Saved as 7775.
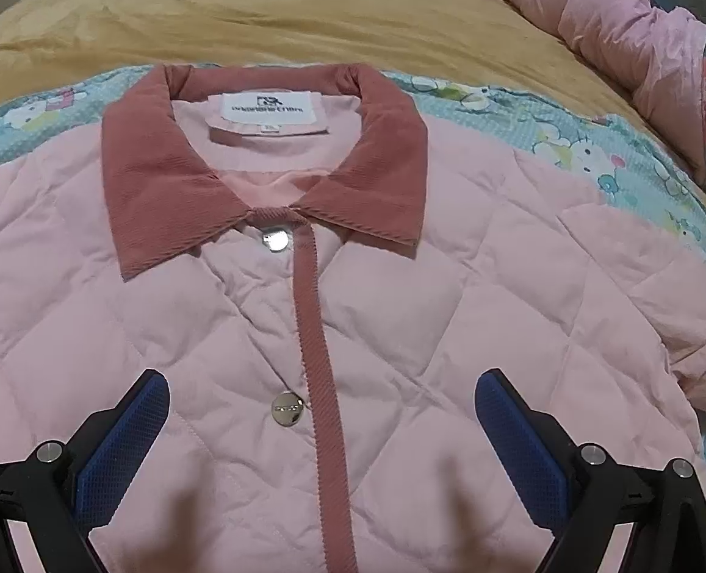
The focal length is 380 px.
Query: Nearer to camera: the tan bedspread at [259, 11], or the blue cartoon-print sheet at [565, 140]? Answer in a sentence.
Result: Weighing the tan bedspread at [259, 11] against the blue cartoon-print sheet at [565, 140] for camera distance, the nearer is the blue cartoon-print sheet.
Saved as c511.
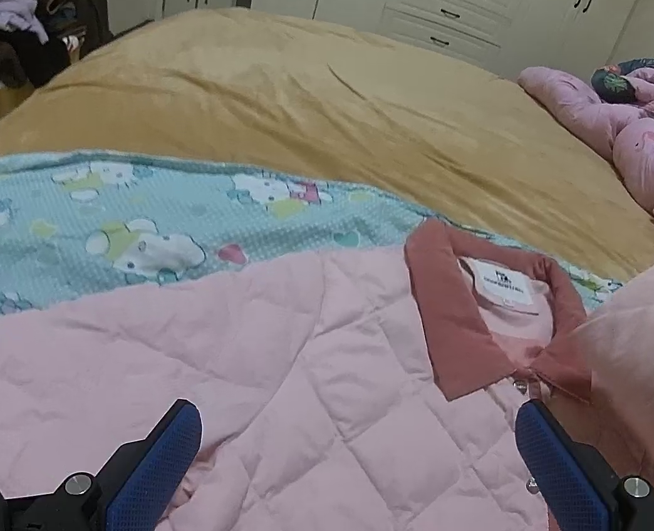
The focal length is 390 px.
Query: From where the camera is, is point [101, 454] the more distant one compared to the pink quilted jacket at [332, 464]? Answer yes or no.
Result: No.
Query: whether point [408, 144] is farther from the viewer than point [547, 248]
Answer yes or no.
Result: Yes.
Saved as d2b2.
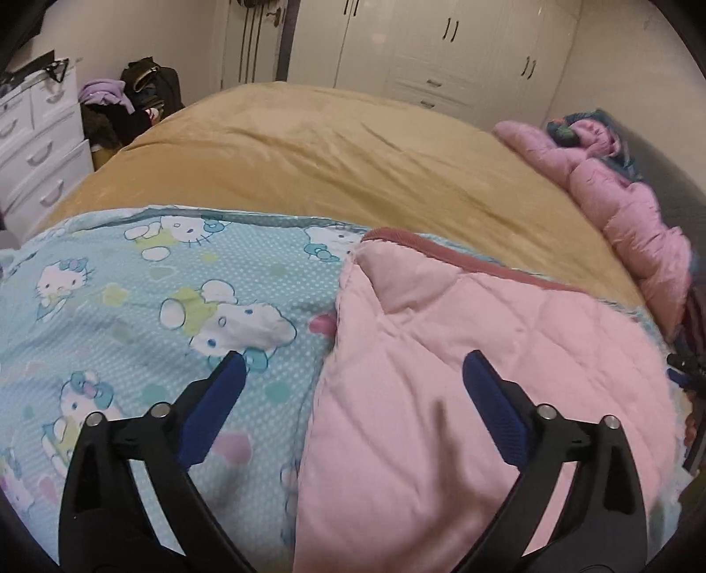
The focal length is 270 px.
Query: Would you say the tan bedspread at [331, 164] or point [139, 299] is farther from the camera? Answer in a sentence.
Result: Of the tan bedspread at [331, 164] and point [139, 299], the one with the larger depth is the tan bedspread at [331, 164].
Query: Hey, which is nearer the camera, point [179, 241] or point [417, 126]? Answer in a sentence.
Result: Out of point [179, 241] and point [417, 126], closest to the camera is point [179, 241].
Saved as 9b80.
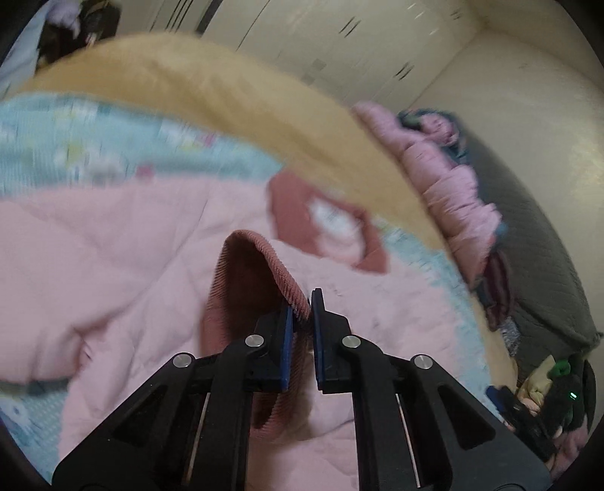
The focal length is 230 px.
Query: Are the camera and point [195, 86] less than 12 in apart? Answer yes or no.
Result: No.
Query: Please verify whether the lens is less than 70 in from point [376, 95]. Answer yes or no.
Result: No.
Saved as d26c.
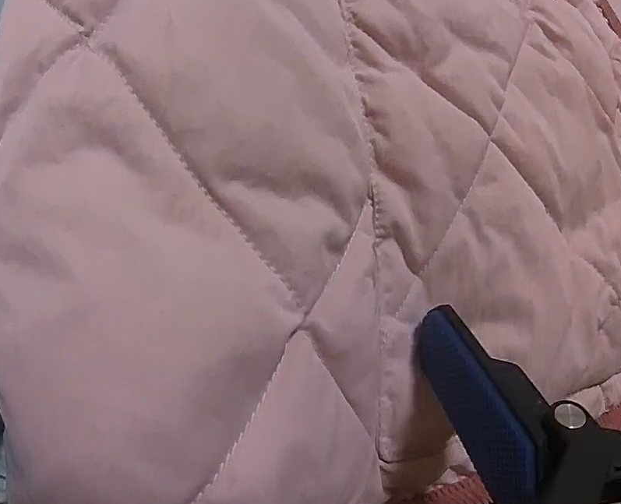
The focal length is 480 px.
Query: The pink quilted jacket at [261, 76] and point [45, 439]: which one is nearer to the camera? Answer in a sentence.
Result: In this photo, of the pink quilted jacket at [261, 76] and point [45, 439], the one closer to the camera is point [45, 439].
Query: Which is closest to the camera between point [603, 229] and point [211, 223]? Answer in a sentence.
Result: Between point [603, 229] and point [211, 223], the one more in the foreground is point [211, 223].
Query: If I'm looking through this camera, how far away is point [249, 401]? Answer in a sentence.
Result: The distance between the camera and point [249, 401] comes out to 3.1 in.
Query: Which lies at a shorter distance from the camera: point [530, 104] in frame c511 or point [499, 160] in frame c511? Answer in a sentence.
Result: The nearer to the camera, of point [530, 104] in frame c511 and point [499, 160] in frame c511, is point [499, 160] in frame c511.
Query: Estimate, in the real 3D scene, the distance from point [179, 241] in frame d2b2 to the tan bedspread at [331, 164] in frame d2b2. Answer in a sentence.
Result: The vector from point [179, 241] in frame d2b2 to the tan bedspread at [331, 164] in frame d2b2 has a length of 11.7 in.
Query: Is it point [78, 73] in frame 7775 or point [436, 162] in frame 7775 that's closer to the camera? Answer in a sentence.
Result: For point [78, 73] in frame 7775 versus point [436, 162] in frame 7775, closer to the camera is point [436, 162] in frame 7775.
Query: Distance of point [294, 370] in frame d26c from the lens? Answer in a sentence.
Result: The image puts point [294, 370] in frame d26c at a depth of 3.5 in.
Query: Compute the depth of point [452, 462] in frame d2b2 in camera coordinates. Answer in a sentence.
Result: The distance between the camera and point [452, 462] in frame d2b2 comes out to 4.7 in.
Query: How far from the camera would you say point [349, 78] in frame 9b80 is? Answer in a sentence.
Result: The range from the camera to point [349, 78] in frame 9b80 is 79.0 in.
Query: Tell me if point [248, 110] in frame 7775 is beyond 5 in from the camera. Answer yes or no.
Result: Yes.
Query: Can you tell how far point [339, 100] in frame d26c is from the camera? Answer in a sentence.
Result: Seen from the camera, point [339, 100] in frame d26c lies at a depth of 3.9 in.
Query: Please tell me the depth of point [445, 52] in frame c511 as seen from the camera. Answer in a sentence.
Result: Measured from the camera, point [445, 52] in frame c511 is 84.1 in away.
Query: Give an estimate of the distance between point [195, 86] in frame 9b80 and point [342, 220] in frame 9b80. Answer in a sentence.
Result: Point [342, 220] in frame 9b80 lies at a distance from point [195, 86] in frame 9b80 of about 16.9 in.
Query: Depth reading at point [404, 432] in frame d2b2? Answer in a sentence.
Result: Measured from the camera, point [404, 432] in frame d2b2 is 5.3 in away.
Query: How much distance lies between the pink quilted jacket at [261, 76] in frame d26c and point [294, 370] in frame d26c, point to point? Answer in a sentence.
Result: Point [294, 370] in frame d26c lies at a distance from the pink quilted jacket at [261, 76] in frame d26c of about 2.2 in.
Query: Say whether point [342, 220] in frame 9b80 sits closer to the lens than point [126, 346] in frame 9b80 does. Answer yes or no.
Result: No.
